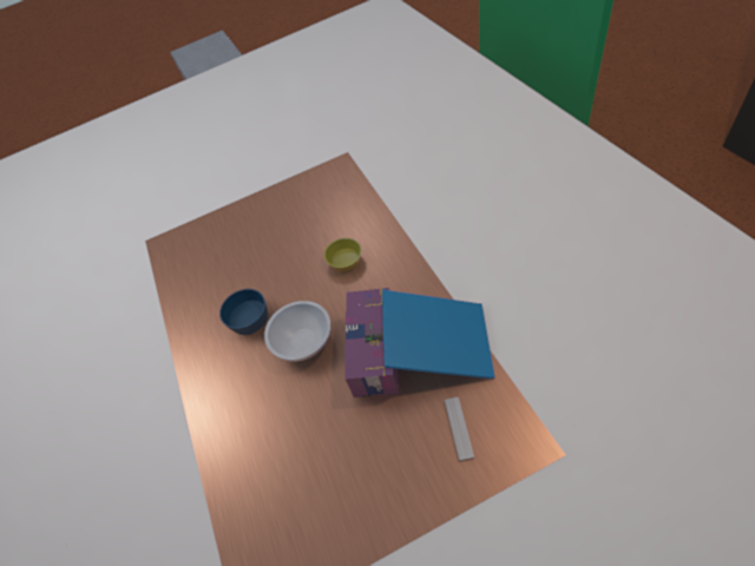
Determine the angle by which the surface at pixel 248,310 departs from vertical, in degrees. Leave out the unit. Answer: 90
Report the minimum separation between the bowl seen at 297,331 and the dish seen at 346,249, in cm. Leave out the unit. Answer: 7.2
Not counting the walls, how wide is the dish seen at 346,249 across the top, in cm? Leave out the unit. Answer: 5.3
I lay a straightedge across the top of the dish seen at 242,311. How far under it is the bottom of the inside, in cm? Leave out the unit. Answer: 2.3
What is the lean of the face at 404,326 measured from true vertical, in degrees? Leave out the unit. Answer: 65
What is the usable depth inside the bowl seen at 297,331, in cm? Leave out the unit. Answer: 2.7
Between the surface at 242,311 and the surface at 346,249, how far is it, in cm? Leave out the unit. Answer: 18.0
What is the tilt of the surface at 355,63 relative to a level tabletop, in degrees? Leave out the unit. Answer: 0
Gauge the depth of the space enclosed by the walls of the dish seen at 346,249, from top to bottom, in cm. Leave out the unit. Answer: 1.6
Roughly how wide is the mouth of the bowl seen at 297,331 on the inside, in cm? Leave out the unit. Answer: 8.1
